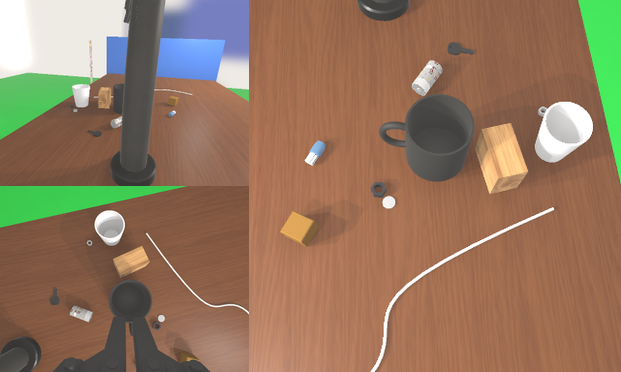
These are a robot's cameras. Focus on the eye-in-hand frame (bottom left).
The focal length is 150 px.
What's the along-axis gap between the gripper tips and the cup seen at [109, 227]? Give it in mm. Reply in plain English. The fingertips would come level with the cup seen at [109, 227] after a forward move of 333mm.
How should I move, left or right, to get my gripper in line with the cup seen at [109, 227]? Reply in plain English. The lateral correction needed for the cup seen at [109, 227] is to the left.
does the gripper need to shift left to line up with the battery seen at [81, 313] Yes.
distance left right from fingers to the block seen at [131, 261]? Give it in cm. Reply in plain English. The lateral shift required before the jaws line up with the block seen at [131, 261] is 1.3cm to the right.
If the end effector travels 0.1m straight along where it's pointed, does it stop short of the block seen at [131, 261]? Yes.
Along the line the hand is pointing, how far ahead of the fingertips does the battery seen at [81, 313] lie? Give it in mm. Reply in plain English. To be level with the battery seen at [81, 313], the gripper must still advance 244mm.
